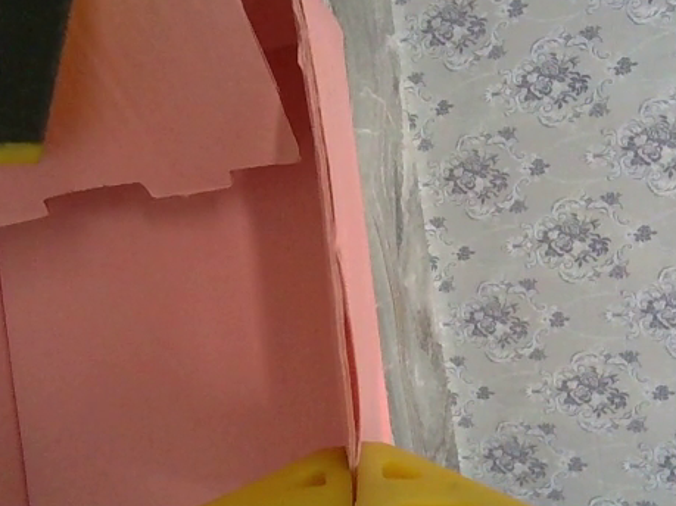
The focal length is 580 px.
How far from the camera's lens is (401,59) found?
0.460m

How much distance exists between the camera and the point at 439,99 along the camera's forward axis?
45.0 centimetres

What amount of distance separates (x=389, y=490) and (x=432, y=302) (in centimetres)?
35.6

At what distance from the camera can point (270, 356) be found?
0.118 meters

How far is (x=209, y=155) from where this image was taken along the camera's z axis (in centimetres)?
9.6

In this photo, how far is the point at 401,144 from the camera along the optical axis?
0.402 m

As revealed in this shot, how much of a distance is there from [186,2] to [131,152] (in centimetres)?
2.9

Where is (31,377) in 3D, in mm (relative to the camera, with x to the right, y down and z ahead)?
(-70, 28, 131)

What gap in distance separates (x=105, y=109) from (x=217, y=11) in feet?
0.084

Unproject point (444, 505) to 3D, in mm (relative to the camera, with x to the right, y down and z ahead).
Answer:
(13, 32, 71)

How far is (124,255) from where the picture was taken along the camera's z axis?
125 millimetres

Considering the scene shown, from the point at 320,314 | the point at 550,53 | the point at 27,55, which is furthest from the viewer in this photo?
the point at 550,53

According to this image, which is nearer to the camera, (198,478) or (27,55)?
(27,55)

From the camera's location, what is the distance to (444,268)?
0.469 metres

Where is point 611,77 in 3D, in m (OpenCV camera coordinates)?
(0.189, -0.121, 0.393)

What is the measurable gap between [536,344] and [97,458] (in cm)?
37.7

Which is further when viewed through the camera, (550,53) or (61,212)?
(550,53)

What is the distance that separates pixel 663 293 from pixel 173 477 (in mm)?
380

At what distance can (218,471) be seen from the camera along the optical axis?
0.121 metres

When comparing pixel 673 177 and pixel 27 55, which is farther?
pixel 673 177

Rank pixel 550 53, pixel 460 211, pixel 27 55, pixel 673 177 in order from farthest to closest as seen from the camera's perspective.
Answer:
pixel 460 211 → pixel 550 53 → pixel 673 177 → pixel 27 55

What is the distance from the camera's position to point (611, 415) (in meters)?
0.423

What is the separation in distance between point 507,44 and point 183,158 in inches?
15.08
